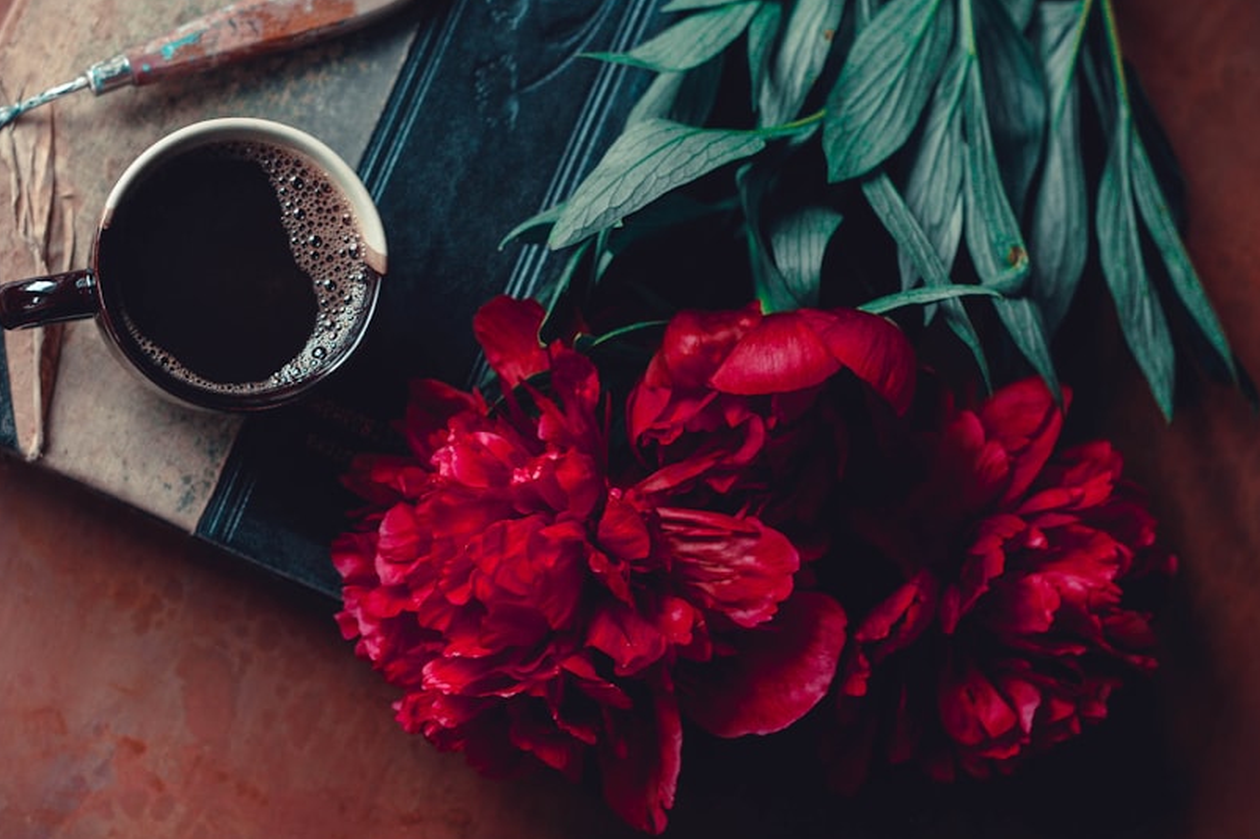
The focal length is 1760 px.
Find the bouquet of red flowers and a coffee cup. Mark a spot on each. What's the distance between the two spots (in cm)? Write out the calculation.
Bouquet of red flowers: pixel (743, 556), depth: about 45.3 cm
Coffee cup: pixel (225, 266), depth: about 52.6 cm
Difference in the image plane: about 16.7 cm
Depth difference = 52.6 - 45.3 = 7.3 cm
Straight-line distance = sqrt(difference in the image plane^2 + depth difference^2) = sqrt(16.7^2 + 7.3^2) = 18.2 cm
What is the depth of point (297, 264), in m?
0.530
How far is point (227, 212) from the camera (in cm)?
52.5
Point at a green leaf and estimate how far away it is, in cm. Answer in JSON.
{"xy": [1059, 167], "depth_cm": 54.5}
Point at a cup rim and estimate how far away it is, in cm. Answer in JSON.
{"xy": [256, 135], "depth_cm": 51.6}
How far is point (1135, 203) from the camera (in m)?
0.551
